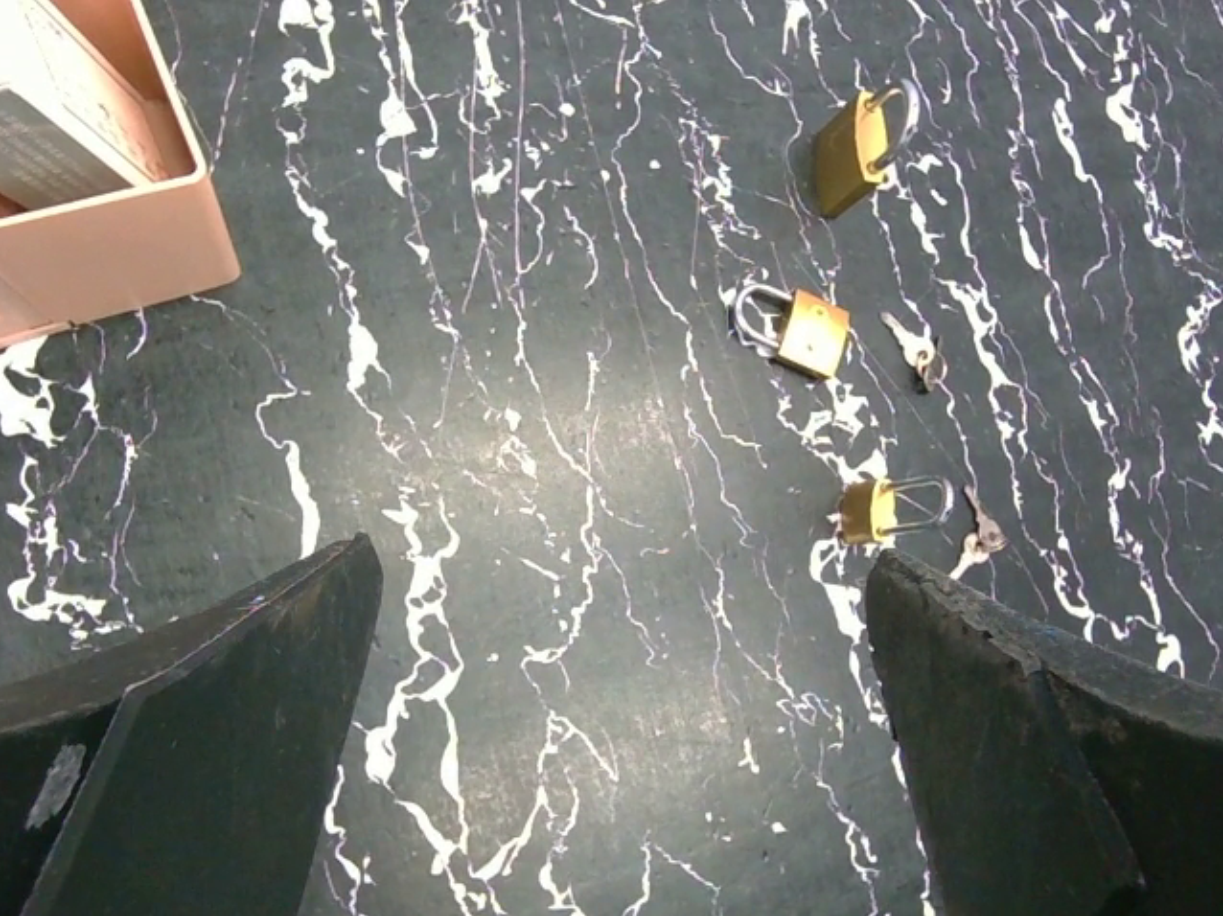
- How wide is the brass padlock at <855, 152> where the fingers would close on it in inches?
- 1.4 in
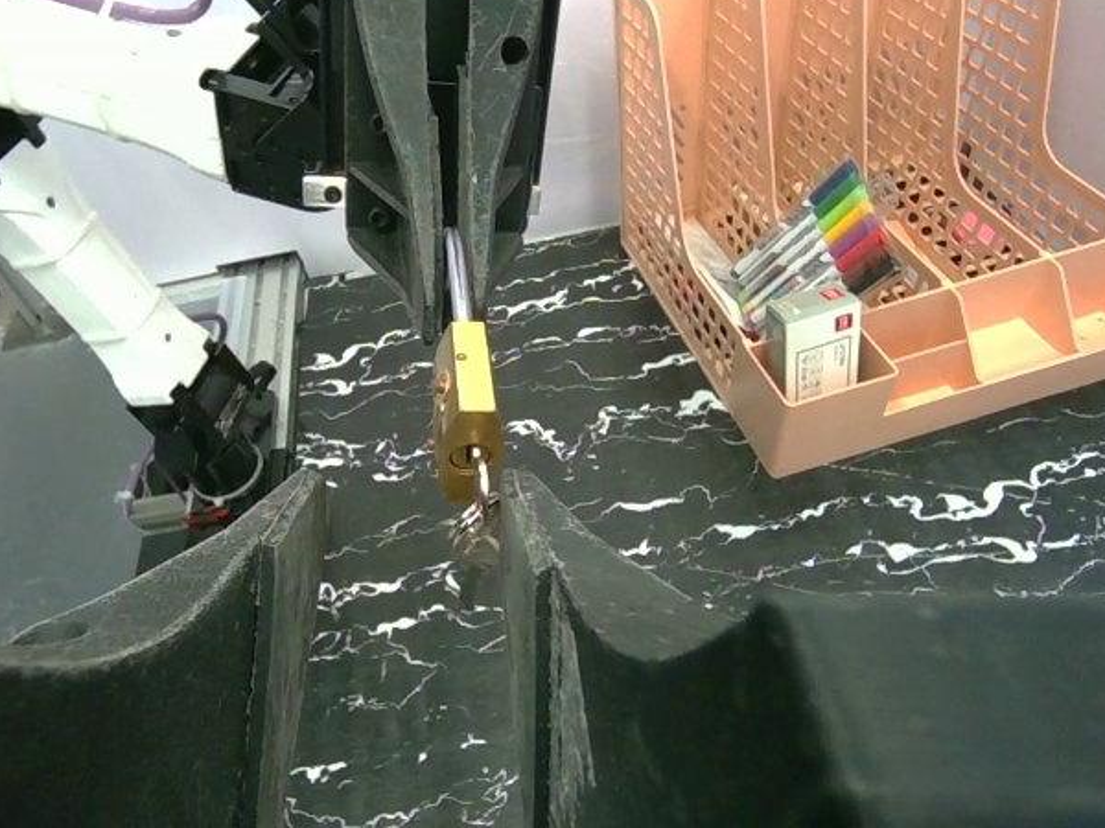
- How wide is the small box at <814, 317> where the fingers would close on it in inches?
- 2.4 in
